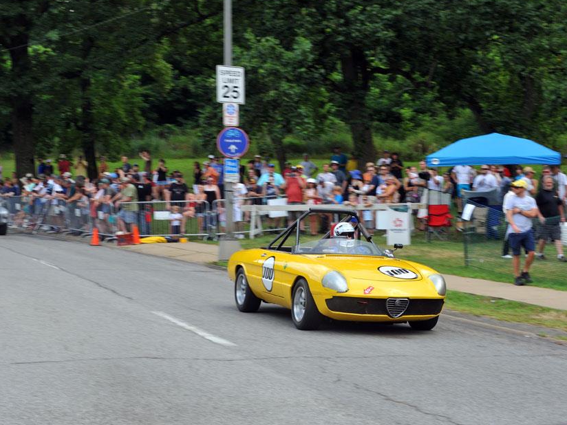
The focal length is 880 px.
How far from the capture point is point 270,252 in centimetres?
1208

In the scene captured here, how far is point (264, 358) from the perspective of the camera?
348 inches

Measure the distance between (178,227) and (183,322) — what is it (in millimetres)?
14177

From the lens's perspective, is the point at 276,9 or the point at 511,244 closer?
the point at 511,244

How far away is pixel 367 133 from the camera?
102 ft

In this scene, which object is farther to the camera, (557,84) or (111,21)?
(111,21)

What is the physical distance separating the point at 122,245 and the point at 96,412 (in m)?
18.0

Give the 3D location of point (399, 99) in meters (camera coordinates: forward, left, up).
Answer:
(31.31, -4.10, 4.01)

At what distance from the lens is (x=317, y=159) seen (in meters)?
58.0

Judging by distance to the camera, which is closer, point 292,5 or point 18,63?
point 292,5

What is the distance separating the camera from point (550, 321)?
1193 centimetres

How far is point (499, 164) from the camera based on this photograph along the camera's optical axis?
24.0 m

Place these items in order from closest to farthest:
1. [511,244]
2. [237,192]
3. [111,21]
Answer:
[511,244]
[237,192]
[111,21]

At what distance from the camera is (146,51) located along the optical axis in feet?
121

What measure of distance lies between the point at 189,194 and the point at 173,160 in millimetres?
38191

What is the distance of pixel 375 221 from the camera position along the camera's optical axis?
892 inches

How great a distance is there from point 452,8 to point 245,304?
1862cm

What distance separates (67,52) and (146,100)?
22.2 meters

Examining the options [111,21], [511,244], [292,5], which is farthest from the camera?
[111,21]

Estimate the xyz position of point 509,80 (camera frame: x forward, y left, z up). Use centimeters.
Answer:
(3551, -906, 528)

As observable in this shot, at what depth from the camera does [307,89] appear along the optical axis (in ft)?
96.8

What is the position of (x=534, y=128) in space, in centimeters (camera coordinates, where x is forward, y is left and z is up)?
(3210, -909, 303)

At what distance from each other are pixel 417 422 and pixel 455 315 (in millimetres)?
6412
